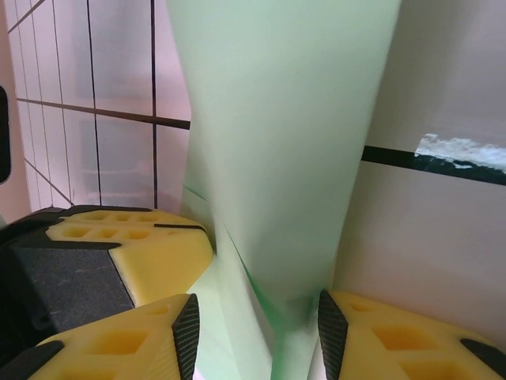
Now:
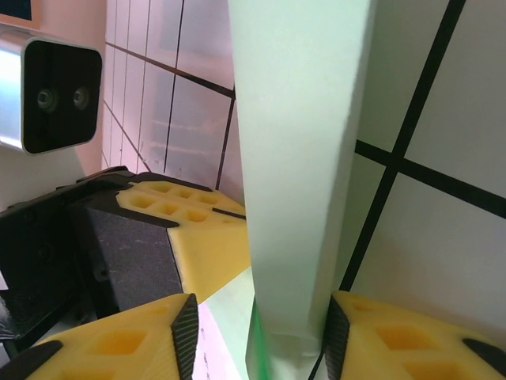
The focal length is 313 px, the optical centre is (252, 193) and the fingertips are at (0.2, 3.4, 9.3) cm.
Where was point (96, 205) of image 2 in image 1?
[24, 243]
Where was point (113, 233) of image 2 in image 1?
[48, 270]
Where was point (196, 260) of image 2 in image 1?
[146, 276]
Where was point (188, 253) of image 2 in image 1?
[136, 271]
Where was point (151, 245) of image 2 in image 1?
[94, 272]
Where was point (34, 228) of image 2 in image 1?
out of view
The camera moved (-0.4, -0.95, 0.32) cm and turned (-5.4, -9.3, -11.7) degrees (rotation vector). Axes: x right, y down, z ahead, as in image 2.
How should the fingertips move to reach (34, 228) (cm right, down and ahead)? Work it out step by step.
Match in image 1: out of view, so can't triangulate
Depth ≈ 11.3 cm
Right of the camera = (x - centre x) · depth / focal length = (34 - 252) · 11.3 / 313 = -7.9 cm
Down from the camera = (y - centre y) · depth / focal length = (228 - 193) · 11.3 / 313 = 1.3 cm
From the fingertips = (right, down, depth) - fingertips = (-7.9, 1.3, 11.3) - (0.2, 3.4, 9.3) = (-8.1, -2.1, 2.0) cm
Between the fingers? no
